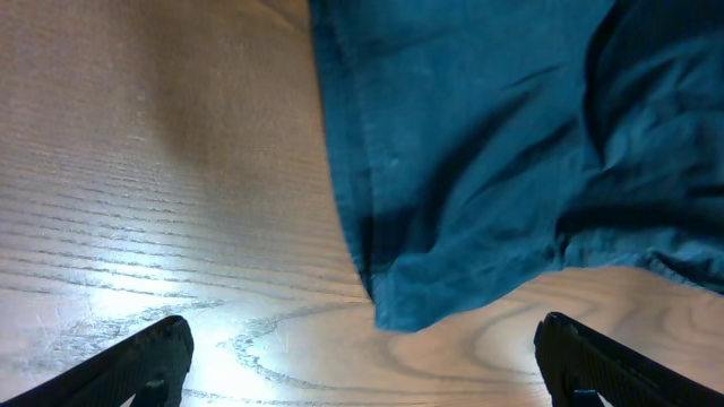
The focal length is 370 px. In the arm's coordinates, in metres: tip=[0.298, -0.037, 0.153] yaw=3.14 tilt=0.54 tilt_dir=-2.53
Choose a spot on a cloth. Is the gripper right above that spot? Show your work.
Cloth: at (524, 117)
Going straight down, the gripper lands at: (253, 219)
Offset right in the picture ≈ 0.229 m
Offset up in the picture ≈ 0.074 m
Picture right, in the arm's axes = (cos(yaw), sin(yaw)) = (cos(3.14), sin(3.14)) = (-1.000, 0.002)
Picture up, in the arm's axes = (-sin(yaw), cos(yaw)) = (-0.002, -1.000)
Move = offset right × picture right + offset up × picture up = 0.229 × (-1.000, 0.002) + 0.074 × (-0.002, -1.000) = (-0.229, -0.074) m
Goal = tip + move = (0.298, -0.037) + (-0.229, -0.074) = (0.069, -0.111) m
Length of the move = √((-0.229)² + (-0.074)²) = 0.241 m
Lined up (within 0.02 m)? 0.241 ≥ 0.02, so no
